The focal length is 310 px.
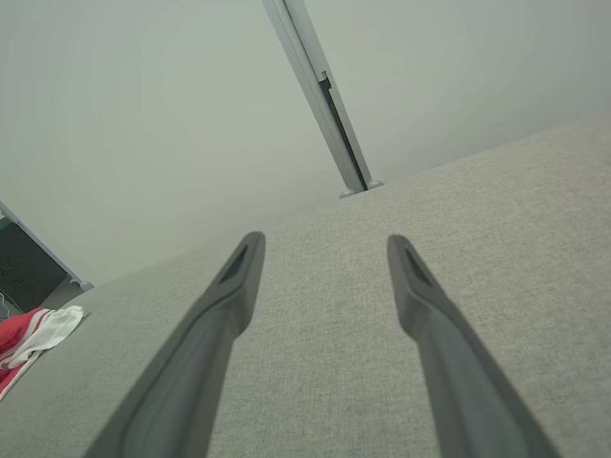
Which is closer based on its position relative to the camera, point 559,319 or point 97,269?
point 559,319

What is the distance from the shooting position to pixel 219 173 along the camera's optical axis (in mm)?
767

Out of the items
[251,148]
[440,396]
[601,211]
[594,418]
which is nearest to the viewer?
[440,396]

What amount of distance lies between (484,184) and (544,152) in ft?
0.259

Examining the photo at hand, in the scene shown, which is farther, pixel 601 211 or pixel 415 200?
pixel 415 200

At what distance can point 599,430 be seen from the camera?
0.124 m

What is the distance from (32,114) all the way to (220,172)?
469 millimetres

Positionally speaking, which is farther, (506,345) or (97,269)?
(97,269)

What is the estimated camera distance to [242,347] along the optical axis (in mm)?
266

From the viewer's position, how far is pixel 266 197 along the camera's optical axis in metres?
0.779

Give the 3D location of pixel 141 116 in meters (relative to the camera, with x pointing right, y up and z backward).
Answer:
(-0.366, 0.252, -0.719)

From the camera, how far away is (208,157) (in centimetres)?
74.7

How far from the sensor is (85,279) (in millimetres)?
1076

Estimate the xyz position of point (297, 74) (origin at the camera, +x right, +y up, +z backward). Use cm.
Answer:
(-1.5, 30.5, -61.3)

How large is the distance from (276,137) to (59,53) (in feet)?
1.599

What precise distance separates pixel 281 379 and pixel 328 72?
0.563 m

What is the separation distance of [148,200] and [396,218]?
731mm

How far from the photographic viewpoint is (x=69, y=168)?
0.834 meters

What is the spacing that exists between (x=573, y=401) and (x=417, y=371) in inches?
3.03

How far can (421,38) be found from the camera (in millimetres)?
536

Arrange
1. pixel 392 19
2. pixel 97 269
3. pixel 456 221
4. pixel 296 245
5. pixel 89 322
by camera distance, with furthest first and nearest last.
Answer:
pixel 97 269 > pixel 392 19 > pixel 89 322 > pixel 296 245 > pixel 456 221

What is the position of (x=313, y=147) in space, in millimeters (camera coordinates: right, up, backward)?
(18, 181, -688)

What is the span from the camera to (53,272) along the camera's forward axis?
202.8cm
